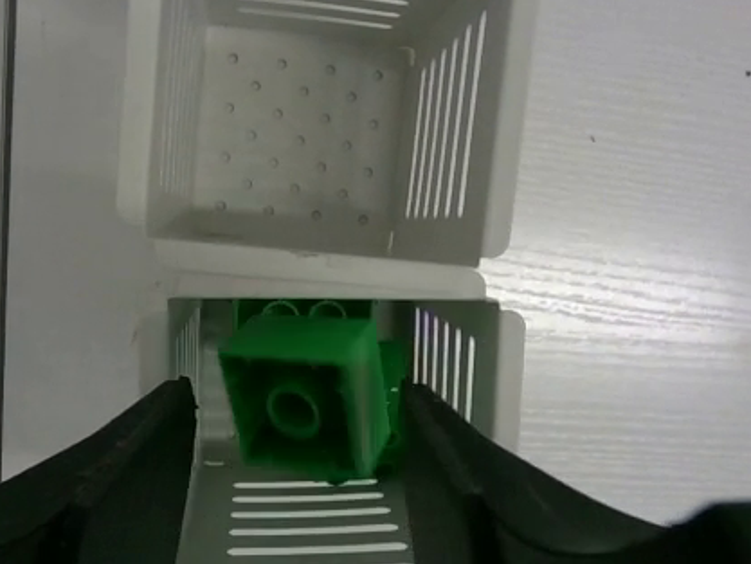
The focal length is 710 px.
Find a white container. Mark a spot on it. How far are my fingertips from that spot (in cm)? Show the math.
Where the fingertips would meet: at (293, 396), depth: about 14.9 cm
White container: at (328, 38), depth: about 24.6 cm
Forward = object depth - fingertip depth = 24.6 - 14.9 = 9.7 cm
Right of the fingertips: about 0.8 cm
Down from the fingertips: about -11.3 cm
Distance = sqrt(forward^2 + right^2 + down^2) = sqrt(9.7^2 + 0.8^2 + (-11.3)^2) = 14.9 cm
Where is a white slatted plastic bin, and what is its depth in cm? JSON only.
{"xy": [285, 555], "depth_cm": 18.7}
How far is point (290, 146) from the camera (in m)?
0.252
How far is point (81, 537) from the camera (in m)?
0.080
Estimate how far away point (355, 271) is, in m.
0.156
